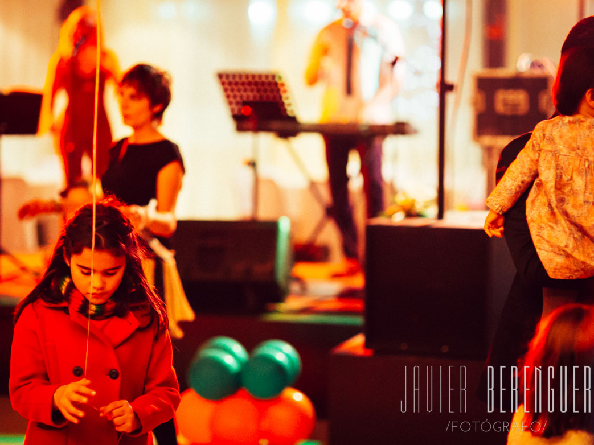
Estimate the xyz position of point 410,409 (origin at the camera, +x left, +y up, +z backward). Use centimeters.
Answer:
(-41, -68, -569)

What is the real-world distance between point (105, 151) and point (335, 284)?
390 cm

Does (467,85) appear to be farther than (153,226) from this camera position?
Yes

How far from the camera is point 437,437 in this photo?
18.1 feet

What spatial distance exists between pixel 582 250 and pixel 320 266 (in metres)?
8.46

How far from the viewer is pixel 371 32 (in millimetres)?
9997

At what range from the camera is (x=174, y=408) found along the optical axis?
10.2ft

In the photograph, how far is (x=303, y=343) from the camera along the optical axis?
7.70 m

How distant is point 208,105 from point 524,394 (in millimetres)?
12170

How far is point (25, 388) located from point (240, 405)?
3.56 metres

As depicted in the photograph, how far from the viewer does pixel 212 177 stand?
15778 millimetres

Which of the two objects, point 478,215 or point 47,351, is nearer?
point 47,351

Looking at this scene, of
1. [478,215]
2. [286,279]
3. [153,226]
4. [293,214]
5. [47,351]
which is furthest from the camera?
[293,214]

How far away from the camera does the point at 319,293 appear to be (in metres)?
9.34

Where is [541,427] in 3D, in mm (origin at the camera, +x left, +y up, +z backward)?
(-535, -448, -3451)

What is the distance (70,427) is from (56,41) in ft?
43.6

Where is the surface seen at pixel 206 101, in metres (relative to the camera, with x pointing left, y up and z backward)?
(0.89, 1.19, -15.54)

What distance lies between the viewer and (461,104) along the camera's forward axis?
48.8ft

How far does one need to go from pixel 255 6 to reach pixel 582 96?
480 inches

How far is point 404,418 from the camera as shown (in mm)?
5785

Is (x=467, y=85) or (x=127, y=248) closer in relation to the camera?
(x=127, y=248)

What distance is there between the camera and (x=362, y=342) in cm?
638

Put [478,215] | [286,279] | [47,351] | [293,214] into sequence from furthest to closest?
[293,214]
[286,279]
[478,215]
[47,351]
